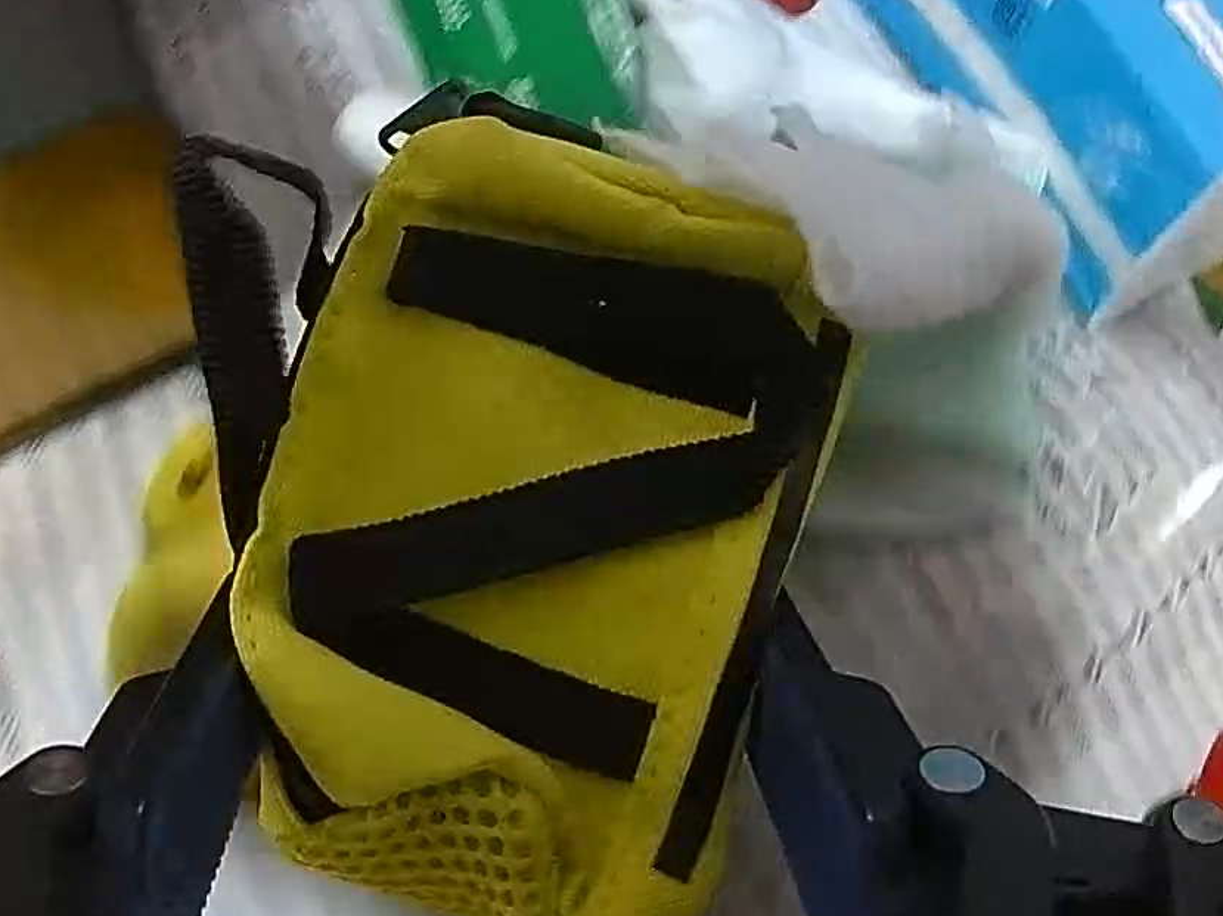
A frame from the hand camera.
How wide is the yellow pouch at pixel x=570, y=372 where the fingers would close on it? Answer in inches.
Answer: 2.4 in
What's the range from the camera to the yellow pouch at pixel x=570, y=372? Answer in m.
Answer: 0.113 m
